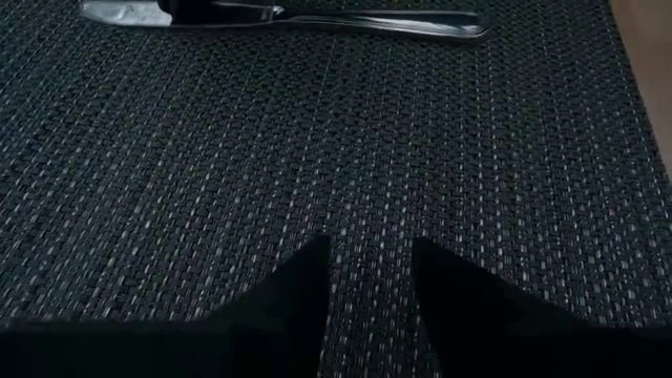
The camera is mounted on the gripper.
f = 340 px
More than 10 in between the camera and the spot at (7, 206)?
nope
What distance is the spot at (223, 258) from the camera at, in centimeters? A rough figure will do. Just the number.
12
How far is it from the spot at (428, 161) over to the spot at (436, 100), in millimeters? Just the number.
35
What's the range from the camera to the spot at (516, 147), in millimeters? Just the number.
147
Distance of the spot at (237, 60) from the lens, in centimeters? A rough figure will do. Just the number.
17
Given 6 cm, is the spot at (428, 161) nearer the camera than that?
nope
